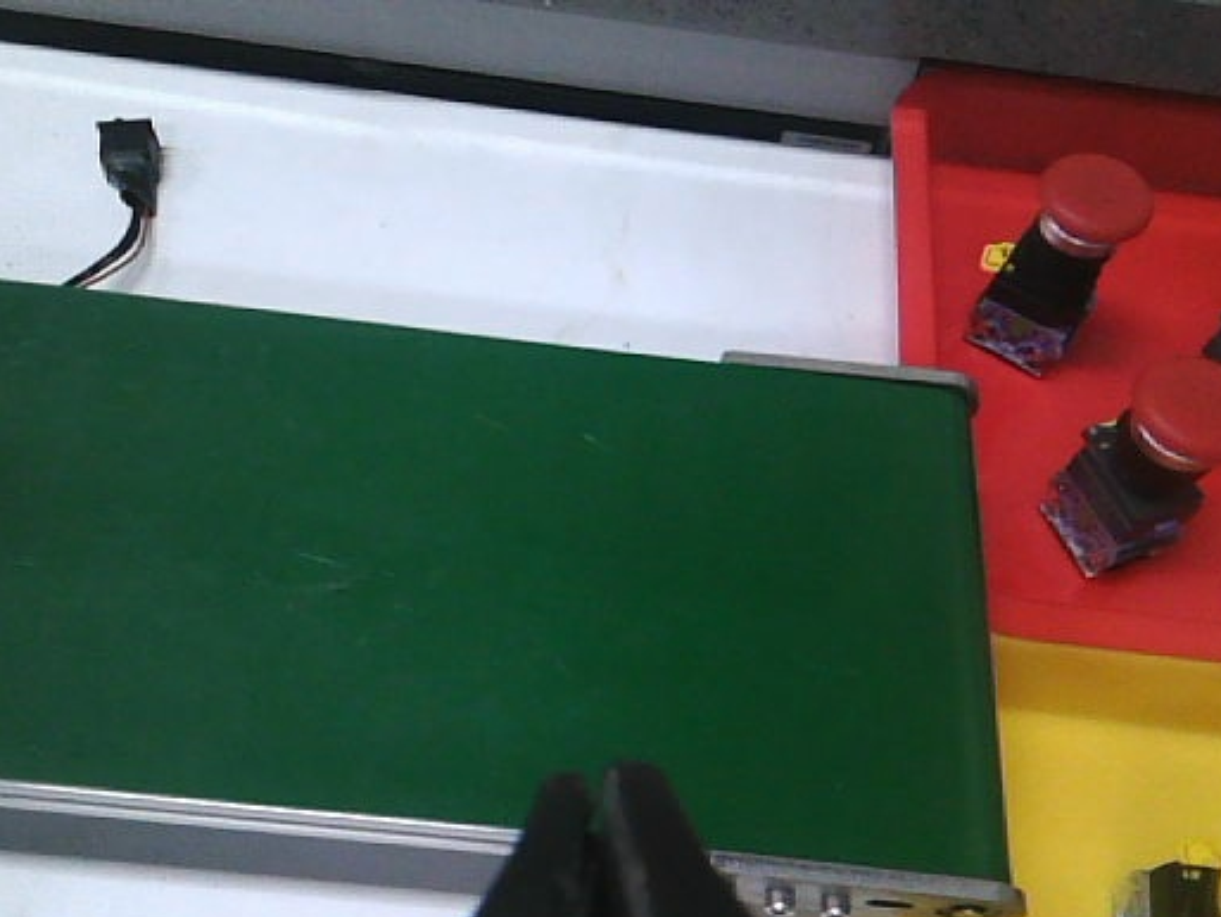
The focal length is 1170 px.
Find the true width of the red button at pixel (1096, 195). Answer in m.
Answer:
I'd put it at 0.035 m.
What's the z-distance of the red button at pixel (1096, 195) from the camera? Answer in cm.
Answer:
The camera is 38.4 cm from the red button at pixel (1096, 195).
